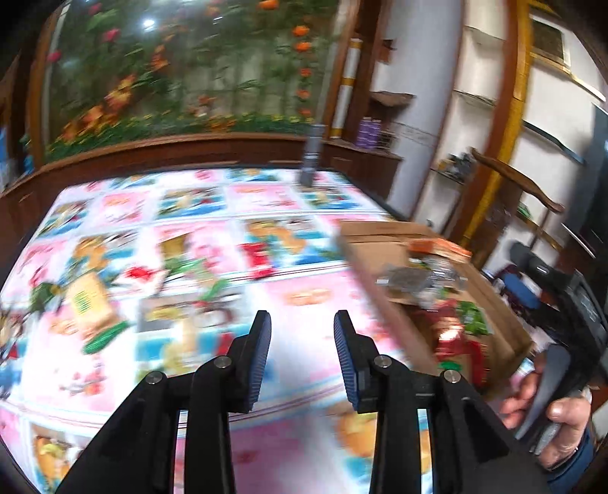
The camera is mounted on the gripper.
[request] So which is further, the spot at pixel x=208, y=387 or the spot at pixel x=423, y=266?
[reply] the spot at pixel x=423, y=266
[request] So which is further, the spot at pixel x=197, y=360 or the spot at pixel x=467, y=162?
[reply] the spot at pixel x=467, y=162
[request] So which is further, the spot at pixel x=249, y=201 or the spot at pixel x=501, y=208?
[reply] the spot at pixel x=501, y=208
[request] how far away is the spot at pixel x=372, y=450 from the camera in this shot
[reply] 5.2in
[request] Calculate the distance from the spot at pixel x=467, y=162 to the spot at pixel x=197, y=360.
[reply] 58.4in
